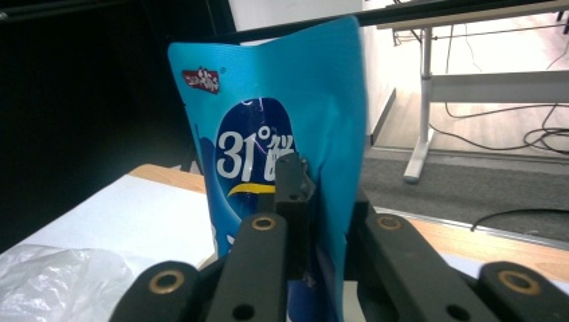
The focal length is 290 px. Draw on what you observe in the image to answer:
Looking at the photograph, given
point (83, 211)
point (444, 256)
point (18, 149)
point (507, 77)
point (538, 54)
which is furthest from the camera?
point (538, 54)

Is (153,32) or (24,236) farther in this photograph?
(153,32)

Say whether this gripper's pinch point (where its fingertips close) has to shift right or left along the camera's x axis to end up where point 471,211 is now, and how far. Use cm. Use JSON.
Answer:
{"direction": "right", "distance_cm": 75.2}

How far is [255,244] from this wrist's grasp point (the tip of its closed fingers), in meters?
0.053

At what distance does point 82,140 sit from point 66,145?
2.52 inches

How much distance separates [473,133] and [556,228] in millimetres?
721

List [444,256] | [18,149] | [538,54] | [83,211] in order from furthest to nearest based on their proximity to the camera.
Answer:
[538,54] > [18,149] > [83,211] > [444,256]

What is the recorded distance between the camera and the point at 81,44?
1184 mm

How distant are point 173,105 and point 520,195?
1669 millimetres

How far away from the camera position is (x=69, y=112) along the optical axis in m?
1.187

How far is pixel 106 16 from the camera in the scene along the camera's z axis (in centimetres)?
124.3

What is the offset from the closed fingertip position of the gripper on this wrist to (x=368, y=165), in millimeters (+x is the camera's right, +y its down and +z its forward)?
(443, 20, 1451)

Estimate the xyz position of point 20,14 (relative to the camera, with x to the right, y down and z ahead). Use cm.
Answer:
(-89.2, -49.7, 98.6)

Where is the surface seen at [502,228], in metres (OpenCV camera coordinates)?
(0.816, 0.254, 1.081)

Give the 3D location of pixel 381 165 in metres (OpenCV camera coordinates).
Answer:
(0.516, 0.026, 1.541)

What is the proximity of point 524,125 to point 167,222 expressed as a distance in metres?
1.930

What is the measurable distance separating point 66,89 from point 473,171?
5.957ft

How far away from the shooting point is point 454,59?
147.2 cm

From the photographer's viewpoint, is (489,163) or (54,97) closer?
(54,97)

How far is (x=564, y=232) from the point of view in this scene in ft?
3.374

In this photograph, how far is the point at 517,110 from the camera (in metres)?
1.754

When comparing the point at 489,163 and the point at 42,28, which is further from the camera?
the point at 489,163

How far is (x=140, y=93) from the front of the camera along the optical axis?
4.683 ft

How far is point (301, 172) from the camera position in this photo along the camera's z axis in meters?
0.092

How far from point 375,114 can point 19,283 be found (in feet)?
5.598

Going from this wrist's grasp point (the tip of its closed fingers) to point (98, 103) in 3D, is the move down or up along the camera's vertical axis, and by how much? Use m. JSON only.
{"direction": "up", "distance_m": 0.258}

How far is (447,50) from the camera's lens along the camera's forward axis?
145.3 cm
